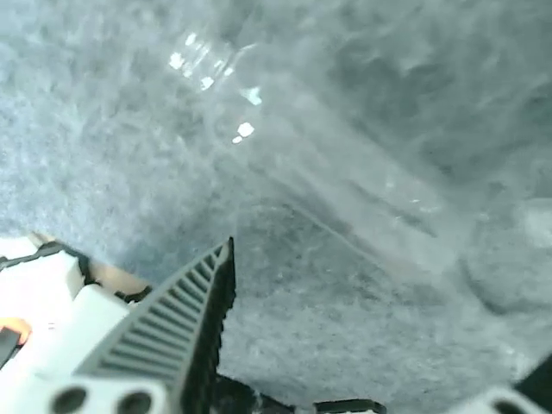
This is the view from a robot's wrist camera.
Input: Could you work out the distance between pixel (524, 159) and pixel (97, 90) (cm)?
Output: 15.9
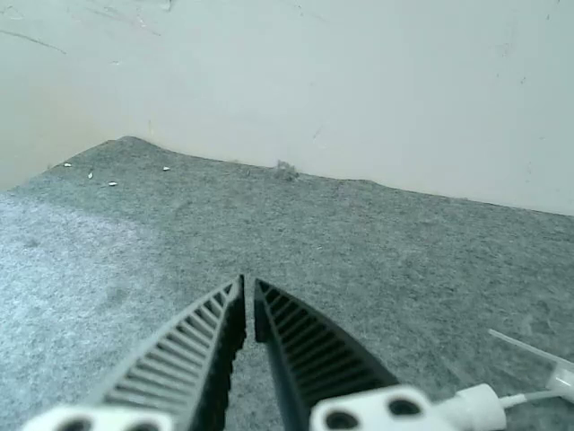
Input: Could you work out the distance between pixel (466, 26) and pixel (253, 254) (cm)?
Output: 30.8
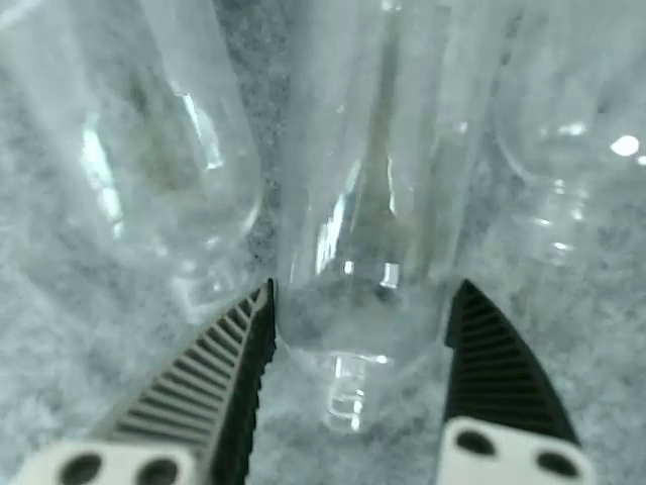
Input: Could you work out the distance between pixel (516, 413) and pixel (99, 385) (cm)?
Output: 13.0
